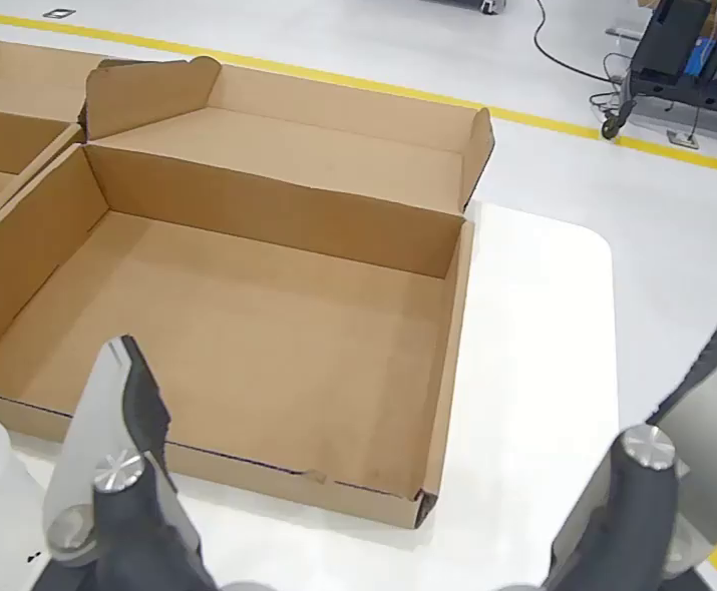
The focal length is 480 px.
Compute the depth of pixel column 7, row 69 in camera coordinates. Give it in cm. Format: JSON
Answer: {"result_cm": 64.1}
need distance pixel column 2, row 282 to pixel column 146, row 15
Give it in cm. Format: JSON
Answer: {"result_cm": 246.1}
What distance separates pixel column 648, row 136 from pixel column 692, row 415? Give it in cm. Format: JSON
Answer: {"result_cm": 197.9}
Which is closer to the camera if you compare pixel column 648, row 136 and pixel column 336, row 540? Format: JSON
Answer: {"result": "pixel column 336, row 540"}
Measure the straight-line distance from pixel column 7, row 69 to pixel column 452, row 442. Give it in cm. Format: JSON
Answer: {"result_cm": 72.6}
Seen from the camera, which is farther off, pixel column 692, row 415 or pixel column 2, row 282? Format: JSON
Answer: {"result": "pixel column 2, row 282"}
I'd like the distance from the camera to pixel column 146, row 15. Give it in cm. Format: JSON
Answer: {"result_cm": 230.1}
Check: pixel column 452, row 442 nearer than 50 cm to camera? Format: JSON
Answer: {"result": true}
